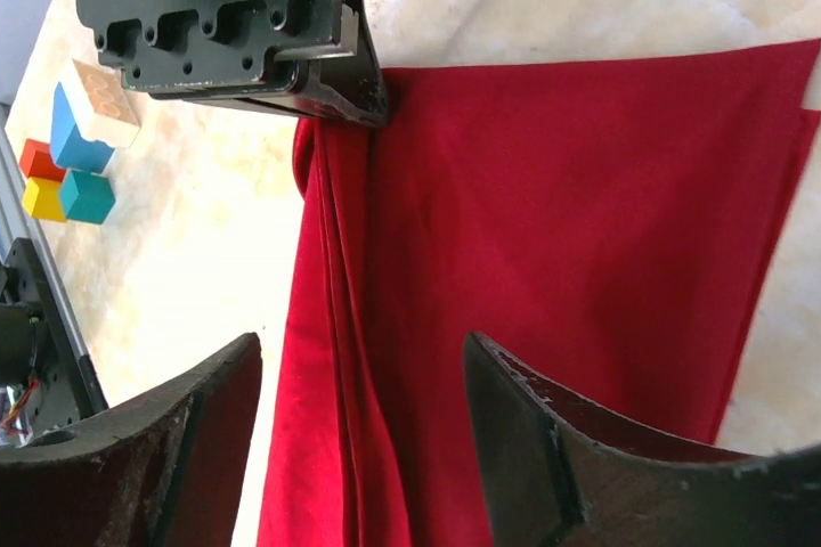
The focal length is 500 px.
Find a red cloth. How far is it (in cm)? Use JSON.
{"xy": [551, 217], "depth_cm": 16.5}
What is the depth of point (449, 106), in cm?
19.0
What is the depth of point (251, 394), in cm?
13.4
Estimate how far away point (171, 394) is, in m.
0.10
